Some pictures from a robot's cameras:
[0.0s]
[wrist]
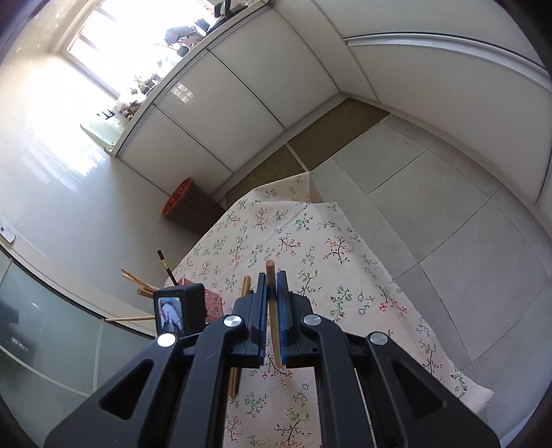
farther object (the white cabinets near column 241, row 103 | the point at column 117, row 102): The point at column 117, row 102
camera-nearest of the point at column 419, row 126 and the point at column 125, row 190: The point at column 419, row 126
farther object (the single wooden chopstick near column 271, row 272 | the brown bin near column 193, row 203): The brown bin
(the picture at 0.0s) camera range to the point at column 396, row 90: 51.8 centimetres
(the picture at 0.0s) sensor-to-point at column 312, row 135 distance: 105.1 centimetres
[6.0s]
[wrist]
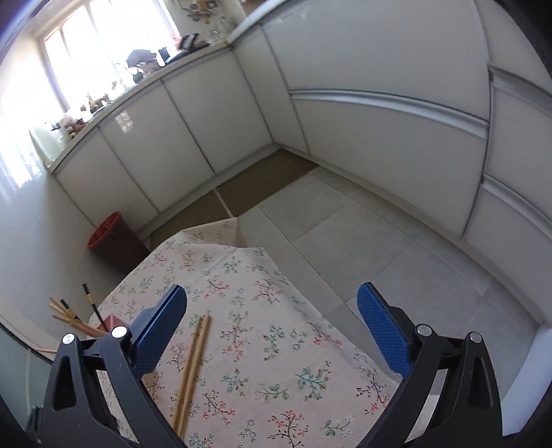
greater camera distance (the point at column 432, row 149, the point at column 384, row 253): The point at column 384, row 253
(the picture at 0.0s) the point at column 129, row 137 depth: 92.2 centimetres
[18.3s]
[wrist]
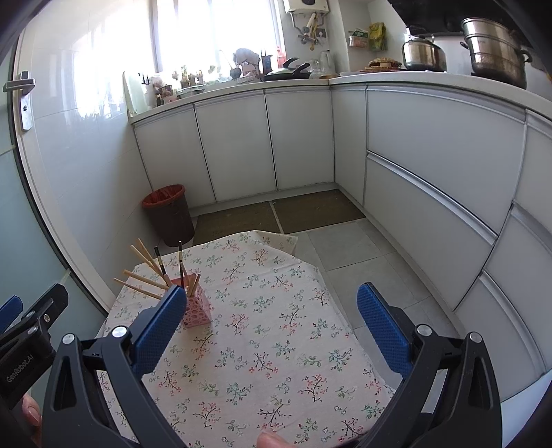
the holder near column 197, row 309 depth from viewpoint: 40.7 centimetres
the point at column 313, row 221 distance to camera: 117.9 centimetres
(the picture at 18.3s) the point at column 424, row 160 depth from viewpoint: 54.9 centimetres
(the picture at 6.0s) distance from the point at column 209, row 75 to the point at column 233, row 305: 107.5 centimetres
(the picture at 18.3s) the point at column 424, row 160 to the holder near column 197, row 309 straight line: 78.5 centimetres
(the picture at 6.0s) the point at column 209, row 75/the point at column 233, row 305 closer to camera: The point at column 233, row 305
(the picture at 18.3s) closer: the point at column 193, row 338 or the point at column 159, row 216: The point at column 193, row 338
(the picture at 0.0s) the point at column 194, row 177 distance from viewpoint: 119.8 centimetres
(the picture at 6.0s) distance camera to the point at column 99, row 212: 92.0 centimetres
